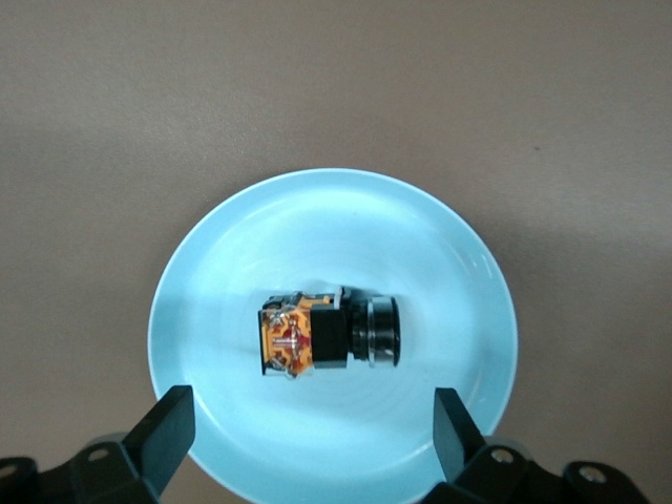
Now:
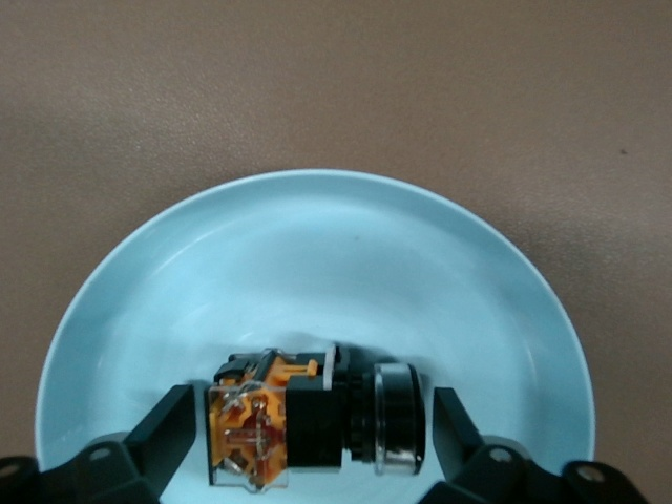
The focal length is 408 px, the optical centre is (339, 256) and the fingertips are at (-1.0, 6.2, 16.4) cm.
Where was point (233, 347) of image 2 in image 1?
[272, 291]
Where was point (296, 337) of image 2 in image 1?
[315, 283]
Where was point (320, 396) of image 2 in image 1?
[332, 314]
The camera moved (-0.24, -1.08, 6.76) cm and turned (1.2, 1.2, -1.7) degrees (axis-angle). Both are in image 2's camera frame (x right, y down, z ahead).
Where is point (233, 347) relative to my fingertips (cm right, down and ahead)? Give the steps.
Same point in image 1: (272, 291)
Lens distortion: small
Corrected for the turn = (272, 291) rotated by (-1.2, -1.2, 1.7) degrees = (262, 298)
Disparity in y = 298 - 347 = -49 px
Pixels from centre = 298 - 256 = 42 px
Depth = (focal length * move down - pixels from centre * move ahead) / disparity = (408 * (-1.08) - 42 * 6.76) / (-49) = (-440.64 - 283.92) / (-49) = -724.56 / (-49) = 14.8 cm
Right of the camera = (x - centre x) * depth / focal length = (233 - 339) * 14.8 / 408 = -3.8 cm
Down from the camera = (y - centre y) * depth / focal length = (347 - 256) * 14.8 / 408 = 3.3 cm
Offset = (right, down, depth) - fingertips = (-3.8, 3.3, 14.8) - (-1.0, 6.2, 16.4) = (-2.8, -2.9, -1.6) cm
Between the fingers? no
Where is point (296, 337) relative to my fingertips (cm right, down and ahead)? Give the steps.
Same point in image 1: (315, 283)
Lens distortion: small
Corrected for the turn = (315, 283) rotated by (-1.2, -1.2, 1.7) degrees = (305, 291)
Disparity in y = 291 - 337 = -46 px
Pixels from centre = 291 - 256 = 35 px
Depth = (focal length * move down - pixels from centre * move ahead) / disparity = (408 * (-1.08) - 35 * 6.76) / (-46) = (-440.64 - 236.6) / (-46) = -677.24 / (-46) = 14.7 cm
Right of the camera = (x - centre x) * depth / focal length = (296 - 339) * 14.7 / 408 = -1.5 cm
Down from the camera = (y - centre y) * depth / focal length = (337 - 256) * 14.7 / 408 = 2.9 cm
Offset = (right, down, depth) - fingertips = (-1.5, 2.9, 14.7) - (-1.0, 6.2, 16.4) = (-0.5, -3.3, -1.7) cm
Between the fingers? no
